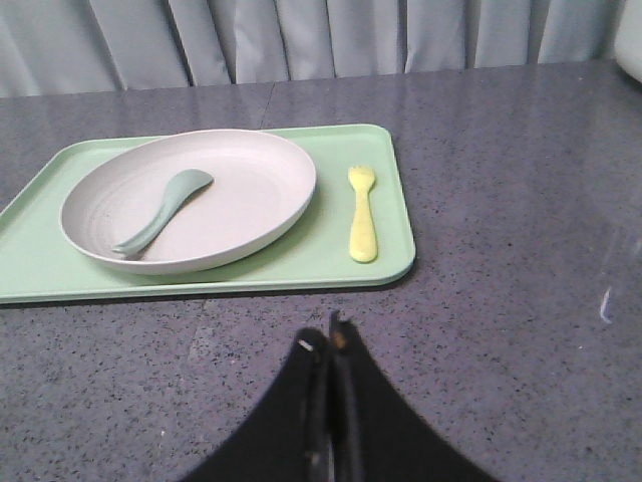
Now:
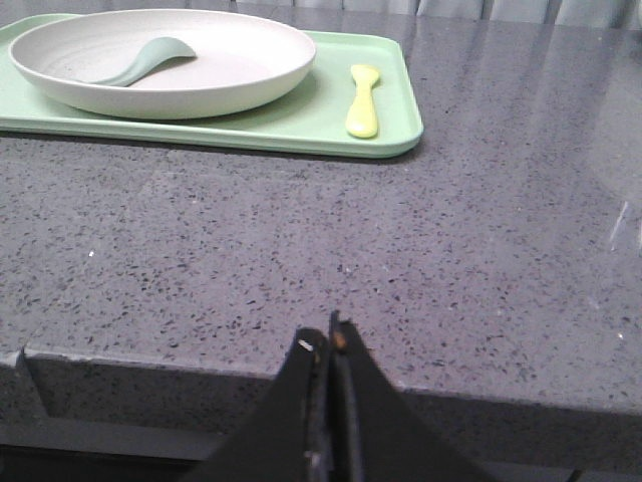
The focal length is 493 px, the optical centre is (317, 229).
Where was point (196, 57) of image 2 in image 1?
[213, 181]
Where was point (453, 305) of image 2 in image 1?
hidden
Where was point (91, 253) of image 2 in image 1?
[162, 433]
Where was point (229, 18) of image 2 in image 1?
[236, 135]
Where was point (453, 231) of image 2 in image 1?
[448, 366]
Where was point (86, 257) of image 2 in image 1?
[159, 438]
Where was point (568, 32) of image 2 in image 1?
[549, 75]
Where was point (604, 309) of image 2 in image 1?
[571, 440]
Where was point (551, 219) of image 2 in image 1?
[529, 339]
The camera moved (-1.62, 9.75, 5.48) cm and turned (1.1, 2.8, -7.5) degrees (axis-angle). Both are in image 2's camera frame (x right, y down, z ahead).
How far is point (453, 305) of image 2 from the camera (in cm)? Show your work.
Same point in image 1: hidden, so can't triangulate
Estimated depth ≈ 20.7 cm
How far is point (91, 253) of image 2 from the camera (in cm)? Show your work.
Same point in image 1: (162, 433)
Lens distortion: small
With the camera's turn undone = (162, 433) rotated by (-1.1, -2.8, 7.5) degrees = (107, 424)
Disparity in y = 424 − 253 = 171 px
Pixels from centre = 424 − 229 = 195 px
Depth = (focal length × move down − pixels from centre × move ahead) ÷ disparity = (493 × 9.75 − 195 × 5.48) ÷ 171 = (4806.75 − 1068.6) ÷ 171 = 3738.15 ÷ 171 = 21.9 cm
